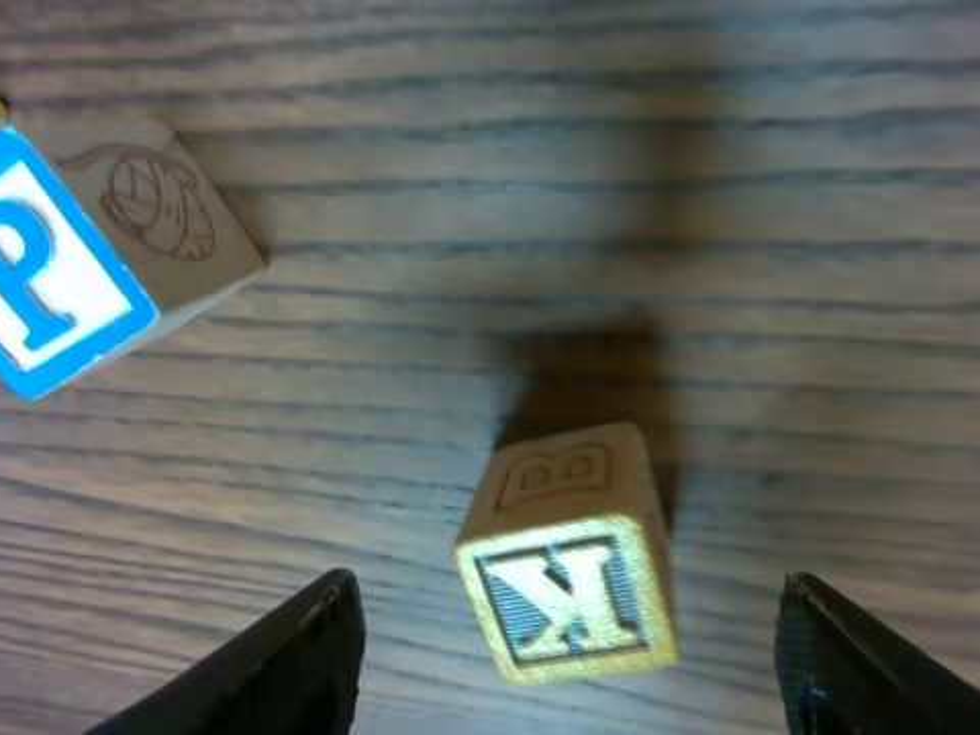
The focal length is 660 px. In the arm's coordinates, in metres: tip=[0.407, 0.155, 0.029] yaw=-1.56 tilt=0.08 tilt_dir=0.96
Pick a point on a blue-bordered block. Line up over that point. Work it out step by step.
Blue-bordered block: at (33, 288)
Going straight down, the gripper lands at: (566, 586)
Offset right in the image ≈ -0.075 m
Offset up in the image ≈ 0.044 m
Image right, in the arm's axes = (cos(yaw), sin(yaw)) = (cos(-1.56), sin(-1.56)) = (0.011, -1.000)
Image up, in the arm's axes = (-sin(yaw), cos(yaw)) = (1.000, 0.011)
Move = offset right × image right + offset up × image up = -0.075 × (0.011, -1.000) + 0.044 × (1.000, 0.011) = (0.043, 0.075) m
Target = tip + move = (0.407, 0.155) + (0.043, 0.075) = (0.450, 0.230) m
Length of the move = √(0.043² + 0.075²) = 0.086 m
Lined up before the move (within 0.02 m)? 0.086 ≥ 0.02, so no
